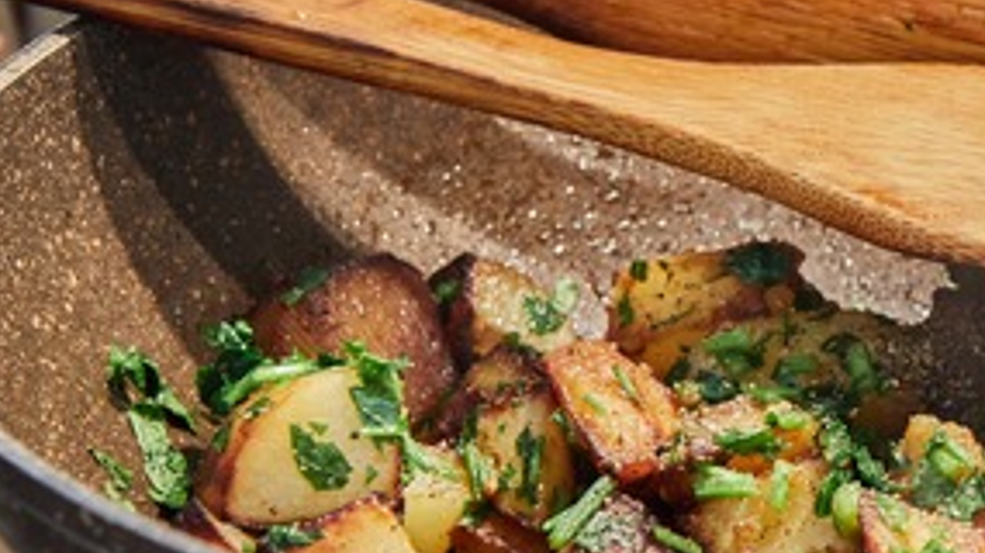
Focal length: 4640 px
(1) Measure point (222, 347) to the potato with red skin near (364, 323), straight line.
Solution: That's roughly 0.8 inches.
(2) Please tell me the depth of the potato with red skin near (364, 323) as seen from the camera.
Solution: Looks like 26.7 inches.
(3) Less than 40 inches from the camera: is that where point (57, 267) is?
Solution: yes
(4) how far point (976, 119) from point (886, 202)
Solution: I get 1.2 inches.
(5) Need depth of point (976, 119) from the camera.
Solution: 26.4 inches or so.
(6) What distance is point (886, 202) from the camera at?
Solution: Its depth is about 25.4 inches.
